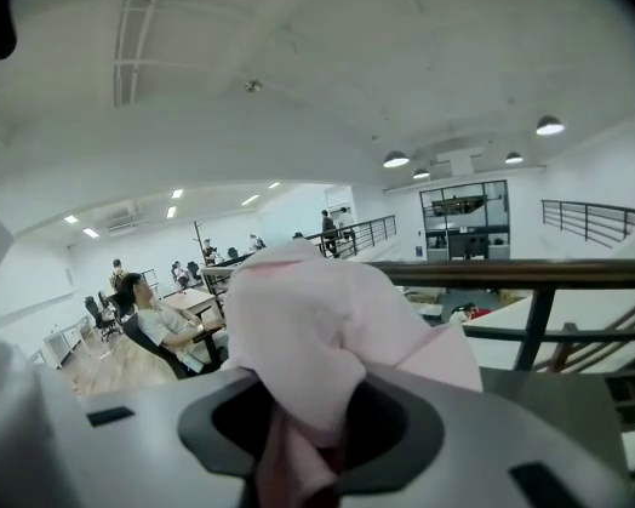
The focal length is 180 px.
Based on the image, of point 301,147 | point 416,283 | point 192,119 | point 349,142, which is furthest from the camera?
point 349,142

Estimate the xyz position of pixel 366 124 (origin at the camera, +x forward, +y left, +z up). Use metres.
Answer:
(3.531, -1.060, 2.833)

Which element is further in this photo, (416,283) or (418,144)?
(418,144)

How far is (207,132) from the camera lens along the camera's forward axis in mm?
2133

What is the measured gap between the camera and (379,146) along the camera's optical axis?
435.5cm

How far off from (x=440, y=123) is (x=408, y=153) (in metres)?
1.37

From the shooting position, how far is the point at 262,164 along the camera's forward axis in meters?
2.83

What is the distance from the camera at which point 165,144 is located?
1809 millimetres

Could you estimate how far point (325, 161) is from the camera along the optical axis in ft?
12.22

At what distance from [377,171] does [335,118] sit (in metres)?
2.39

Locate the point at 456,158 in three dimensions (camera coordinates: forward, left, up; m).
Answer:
(4.227, -3.899, 2.777)

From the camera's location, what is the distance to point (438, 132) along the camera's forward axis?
376.3 cm

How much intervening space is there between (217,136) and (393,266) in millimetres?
2936

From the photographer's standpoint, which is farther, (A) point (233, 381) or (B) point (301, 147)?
(B) point (301, 147)

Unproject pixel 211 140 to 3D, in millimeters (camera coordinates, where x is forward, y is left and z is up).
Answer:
(2202, 1490, 1649)

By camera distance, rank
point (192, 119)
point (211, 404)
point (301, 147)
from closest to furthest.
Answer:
point (211, 404)
point (192, 119)
point (301, 147)

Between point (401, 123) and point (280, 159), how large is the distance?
2.86 metres

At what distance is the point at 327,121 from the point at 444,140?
3244mm

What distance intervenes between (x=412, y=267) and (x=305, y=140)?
11.561 feet

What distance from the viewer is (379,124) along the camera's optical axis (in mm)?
3533

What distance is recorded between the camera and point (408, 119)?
337.0 cm

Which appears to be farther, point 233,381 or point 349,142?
point 349,142

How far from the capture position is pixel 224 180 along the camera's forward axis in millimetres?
2498
